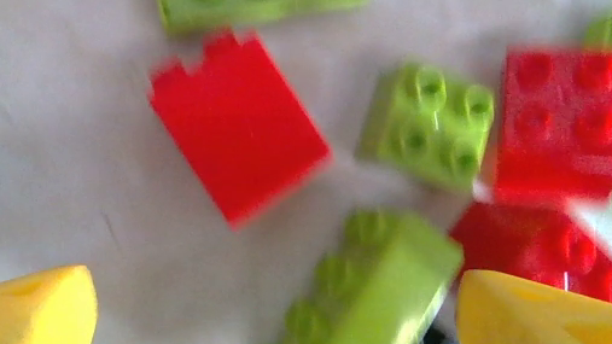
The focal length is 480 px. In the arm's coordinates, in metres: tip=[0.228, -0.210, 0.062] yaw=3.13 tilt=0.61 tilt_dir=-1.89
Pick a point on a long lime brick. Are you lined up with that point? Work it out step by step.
Long lime brick: pixel (359, 309)
Going straight down, the gripper lands at: (240, 253)
Offset right in the picture ≈ 0.026 m
Offset up in the picture ≈ -0.010 m
Picture right, in the arm's axes = (cos(yaw), sin(yaw)) = (cos(3.13), sin(3.13)) = (-1.000, 0.012)
Picture up, in the arm's axes = (-sin(yaw), cos(yaw)) = (-0.012, -1.000)
Move = offset right * picture right + offset up * picture up = 0.026 * (-1.000, 0.012) + (-0.010) * (-0.012, -1.000) = (-0.026, 0.010) m
New position = tip + move = (0.228, -0.210) + (-0.026, 0.010) = (0.202, -0.200) m
Length of the move = sqrt((-0.026)^2 + 0.010^2) = 0.028 m
Lined up (within 0.02 m)? 0.028 >= 0.02, so no
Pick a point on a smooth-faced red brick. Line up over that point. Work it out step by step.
Smooth-faced red brick: pixel (238, 140)
Going straight down, the gripper lands at: (240, 253)
Offset right in the picture ≈ -0.004 m
Offset up in the picture ≈ 0.032 m
Picture right, in the arm's axes = (cos(yaw), sin(yaw)) = (cos(3.13), sin(3.13)) = (-1.000, 0.012)
Picture up, in the arm's axes = (-sin(yaw), cos(yaw)) = (-0.012, -1.000)
Move = offset right * picture right + offset up * picture up = -0.004 * (-1.000, 0.012) + 0.032 * (-0.012, -1.000) = (0.004, -0.032) m
New position = tip + move = (0.228, -0.210) + (0.004, -0.032) = (0.232, -0.242) m
Length of the move = sqrt(0.004^2 + (-0.032)^2) = 0.032 m
Lined up already (within 0.02 m)? 0.032 >= 0.02, so no
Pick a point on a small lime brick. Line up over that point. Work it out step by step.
Small lime brick: pixel (427, 124)
Going straight down, the gripper lands at: (240, 253)
Offset right in the picture ≈ 0.052 m
Offset up in the picture ≈ 0.039 m
Picture right, in the arm's axes = (cos(yaw), sin(yaw)) = (cos(3.13), sin(3.13)) = (-1.000, 0.012)
Picture up, in the arm's axes = (-sin(yaw), cos(yaw)) = (-0.012, -1.000)
Move = offset right * picture right + offset up * picture up = 0.052 * (-1.000, 0.012) + 0.039 * (-0.012, -1.000) = (-0.052, -0.038) m
New position = tip + move = (0.228, -0.210) + (-0.052, -0.038) = (0.176, -0.248) m
Length of the move = sqrt((-0.052)^2 + (-0.038)^2) = 0.064 m
Lined up already (within 0.02 m)? 0.064 >= 0.02, so no
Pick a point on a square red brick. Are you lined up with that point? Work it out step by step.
Square red brick: pixel (561, 122)
Going straight down, the gripper lands at: (240, 253)
Offset right in the picture ≈ 0.093 m
Offset up in the picture ≈ 0.040 m
Picture right, in the arm's axes = (cos(yaw), sin(yaw)) = (cos(3.13), sin(3.13)) = (-1.000, 0.012)
Picture up, in the arm's axes = (-sin(yaw), cos(yaw)) = (-0.012, -1.000)
Move = offset right * picture right + offset up * picture up = 0.093 * (-1.000, 0.012) + 0.040 * (-0.012, -1.000) = (-0.093, -0.039) m
New position = tip + move = (0.228, -0.210) + (-0.093, -0.039) = (0.135, -0.249) m
Length of the move = sqrt((-0.093)^2 + (-0.039)^2) = 0.101 m
Lined up (within 0.02 m)? 0.101 >= 0.02, so no
